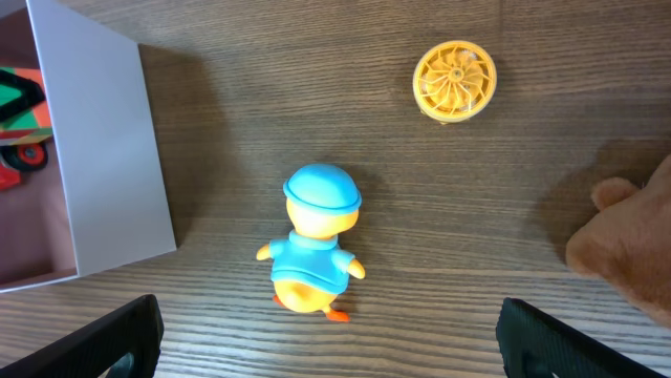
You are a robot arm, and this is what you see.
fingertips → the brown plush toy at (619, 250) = 0.173 m
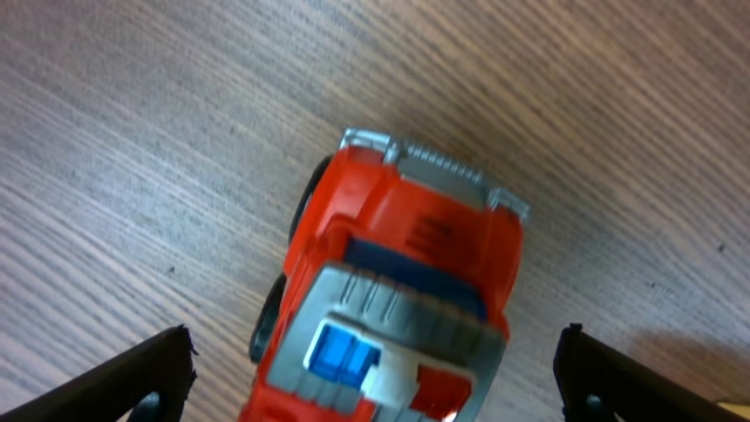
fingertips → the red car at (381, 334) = 0.030 m
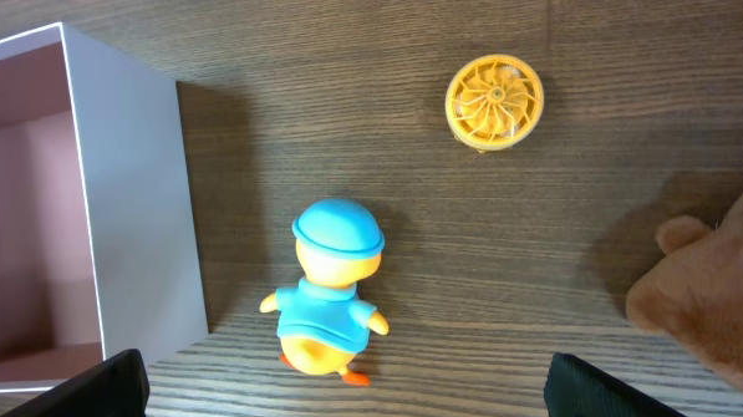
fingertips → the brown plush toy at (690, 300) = 0.174 m
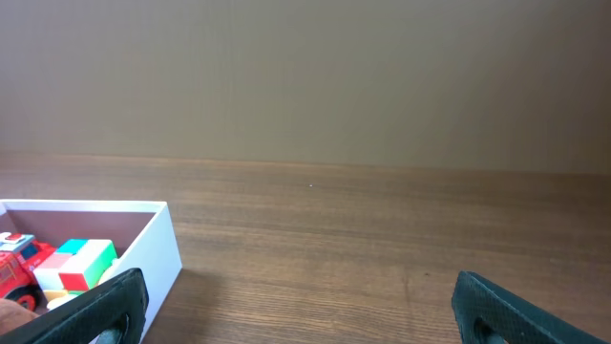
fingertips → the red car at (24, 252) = 0.349 m
